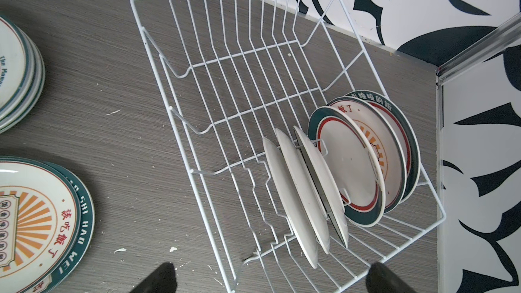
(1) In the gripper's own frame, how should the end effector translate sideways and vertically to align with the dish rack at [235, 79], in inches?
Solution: Left by 3.3 in, up by 1.5 in
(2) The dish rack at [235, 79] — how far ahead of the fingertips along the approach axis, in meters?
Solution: 0.363 m
